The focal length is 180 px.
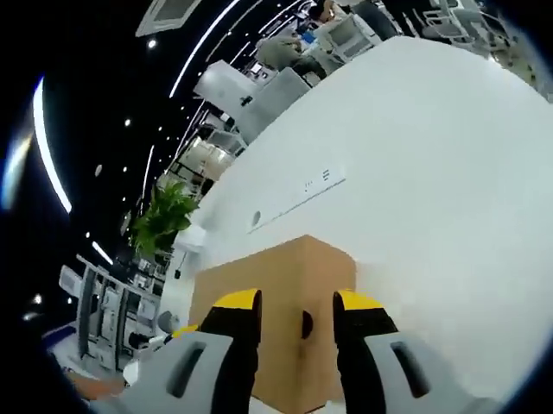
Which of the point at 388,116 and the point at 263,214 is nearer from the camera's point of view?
the point at 388,116

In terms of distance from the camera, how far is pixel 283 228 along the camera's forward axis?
0.292 m

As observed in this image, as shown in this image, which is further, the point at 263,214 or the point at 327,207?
the point at 263,214

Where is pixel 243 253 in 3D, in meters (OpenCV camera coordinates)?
(-0.103, 0.099, 0.394)

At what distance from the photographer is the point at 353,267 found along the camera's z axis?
0.164m

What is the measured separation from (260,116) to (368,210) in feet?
2.130

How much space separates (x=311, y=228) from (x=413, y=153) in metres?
0.157

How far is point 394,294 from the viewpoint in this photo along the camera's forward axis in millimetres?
127

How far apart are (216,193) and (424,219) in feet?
2.803

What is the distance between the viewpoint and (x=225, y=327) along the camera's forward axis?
2.49 inches

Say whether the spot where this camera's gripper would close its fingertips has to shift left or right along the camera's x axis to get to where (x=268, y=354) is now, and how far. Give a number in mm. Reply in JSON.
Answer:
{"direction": "left", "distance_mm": 26}

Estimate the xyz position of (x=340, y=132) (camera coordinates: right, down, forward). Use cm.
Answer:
(7.6, -11.3, 24.3)

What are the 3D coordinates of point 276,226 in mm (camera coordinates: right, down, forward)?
(-20, 29, 310)

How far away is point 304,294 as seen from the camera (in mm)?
109

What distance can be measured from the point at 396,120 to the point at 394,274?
0.169 meters

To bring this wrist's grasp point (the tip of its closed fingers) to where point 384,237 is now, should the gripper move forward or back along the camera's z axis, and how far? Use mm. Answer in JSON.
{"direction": "forward", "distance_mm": 25}

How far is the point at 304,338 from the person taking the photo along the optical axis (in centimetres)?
9.5

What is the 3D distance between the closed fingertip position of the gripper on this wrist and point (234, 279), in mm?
83

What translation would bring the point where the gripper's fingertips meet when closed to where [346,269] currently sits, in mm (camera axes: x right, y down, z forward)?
(41, -1, 26)

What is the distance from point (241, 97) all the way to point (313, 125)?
25.65 inches

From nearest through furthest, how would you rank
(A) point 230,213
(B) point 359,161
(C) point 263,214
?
1. (B) point 359,161
2. (C) point 263,214
3. (A) point 230,213

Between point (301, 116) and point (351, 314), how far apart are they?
1.223ft

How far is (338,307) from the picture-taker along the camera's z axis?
91 mm

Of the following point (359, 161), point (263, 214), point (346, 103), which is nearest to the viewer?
point (359, 161)

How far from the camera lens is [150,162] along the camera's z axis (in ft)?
14.158

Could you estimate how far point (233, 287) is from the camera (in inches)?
6.73

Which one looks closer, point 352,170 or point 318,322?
point 318,322
